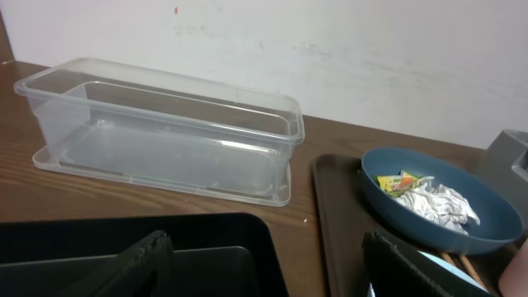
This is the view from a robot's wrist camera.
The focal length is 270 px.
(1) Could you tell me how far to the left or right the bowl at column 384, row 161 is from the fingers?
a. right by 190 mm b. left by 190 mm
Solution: a. right by 190 mm
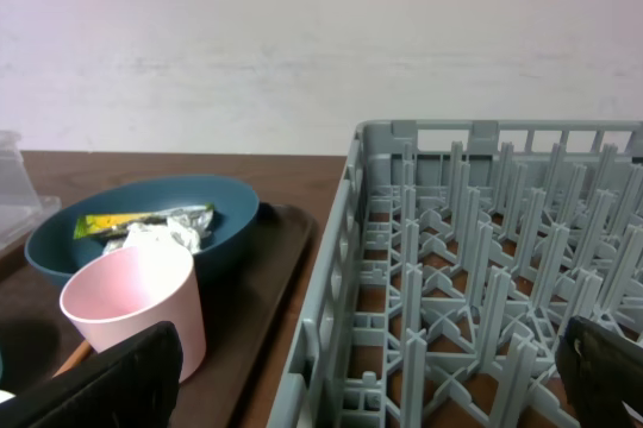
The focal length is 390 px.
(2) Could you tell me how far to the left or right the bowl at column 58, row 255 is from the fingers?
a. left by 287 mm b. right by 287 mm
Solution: a. left by 287 mm
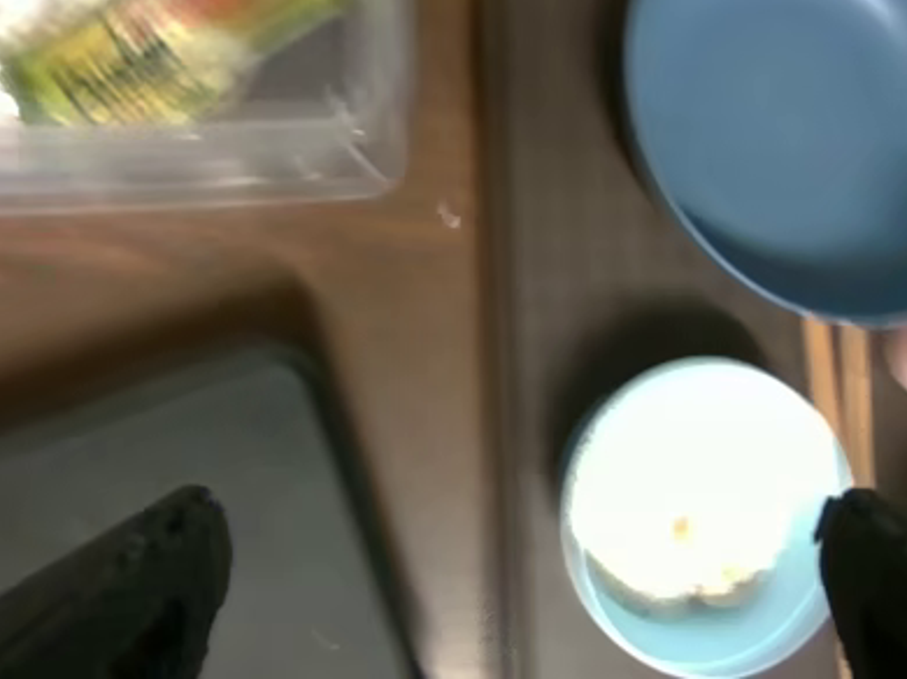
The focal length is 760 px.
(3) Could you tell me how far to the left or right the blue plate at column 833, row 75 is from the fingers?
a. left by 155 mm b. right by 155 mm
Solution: b. right by 155 mm
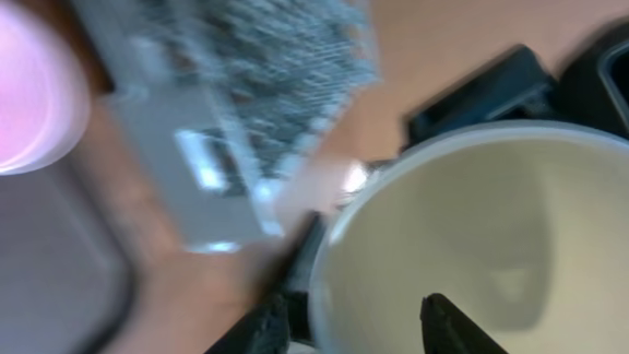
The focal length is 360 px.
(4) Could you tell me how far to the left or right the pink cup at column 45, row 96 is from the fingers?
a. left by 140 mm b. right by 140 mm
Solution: a. left by 140 mm
